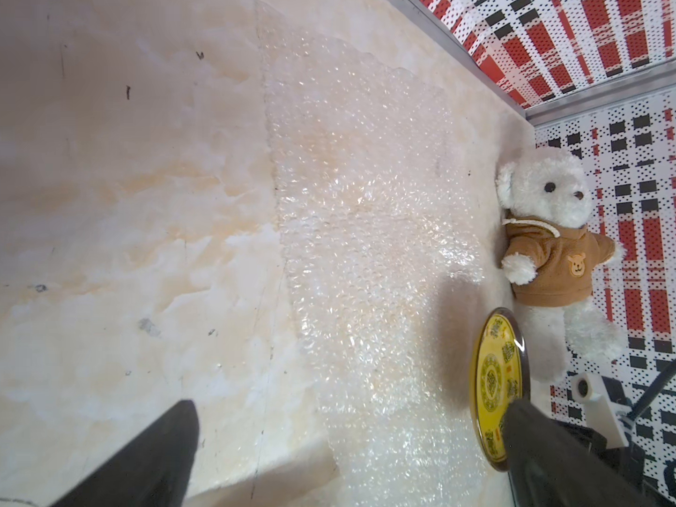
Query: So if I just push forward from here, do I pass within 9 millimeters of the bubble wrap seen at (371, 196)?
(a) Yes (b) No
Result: b
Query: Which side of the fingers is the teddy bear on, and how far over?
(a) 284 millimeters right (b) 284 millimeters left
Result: a
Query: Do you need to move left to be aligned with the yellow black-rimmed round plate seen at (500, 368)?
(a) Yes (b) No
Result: b
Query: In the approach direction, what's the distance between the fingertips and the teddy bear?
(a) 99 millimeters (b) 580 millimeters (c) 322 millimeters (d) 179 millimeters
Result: c
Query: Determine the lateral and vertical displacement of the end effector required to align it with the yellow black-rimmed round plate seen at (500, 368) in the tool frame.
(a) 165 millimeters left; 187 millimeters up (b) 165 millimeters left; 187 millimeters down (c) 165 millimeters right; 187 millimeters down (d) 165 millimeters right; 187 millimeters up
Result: c
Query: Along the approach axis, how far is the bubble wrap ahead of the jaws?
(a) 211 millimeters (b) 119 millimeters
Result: a
